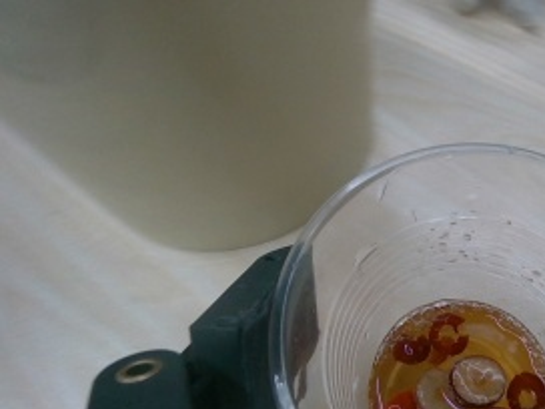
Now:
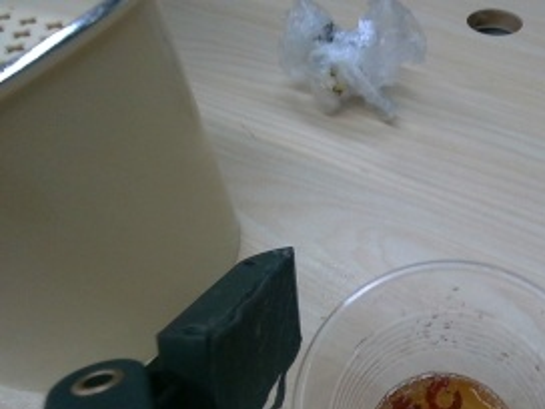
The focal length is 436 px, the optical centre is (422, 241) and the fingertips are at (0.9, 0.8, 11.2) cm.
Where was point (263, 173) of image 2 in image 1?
[393, 66]
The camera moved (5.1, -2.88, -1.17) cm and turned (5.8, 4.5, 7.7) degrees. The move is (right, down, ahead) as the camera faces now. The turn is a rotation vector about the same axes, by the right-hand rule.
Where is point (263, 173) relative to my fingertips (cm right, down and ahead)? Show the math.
In image 1: (393, 66)
Lens distortion: small
Corrected for the turn = (393, 66) rotated by (-5.8, -4.5, -7.7) degrees = (340, 121)
Disparity in x = 340 − 263 = 77 px
Pixels from centre = 340 − 422 = -82 px
Depth = (focal length × move right − pixels from centre × move ahead) ÷ disparity = (436 × 5.1 − (-82) × (-1.17)) ÷ 77 = (2223.6 − 95.94) ÷ 77 = 2127.66 ÷ 77 = 27.6 cm
Right of the camera = (x − centre x) × depth ÷ focal length = (263 − 422) × 27.6 ÷ 436 = -10.1 cm
Down from the camera = (y − centre y) × depth ÷ focal length = (173 − 241) × 27.6 ÷ 436 = -4.3 cm
From the fingertips = (right, down, depth) − fingertips = (-10.1, -4.3, 27.6) − (0.9, 0.8, 11.2) = (-11.0, -5.1, 16.4) cm
Between the fingers? no
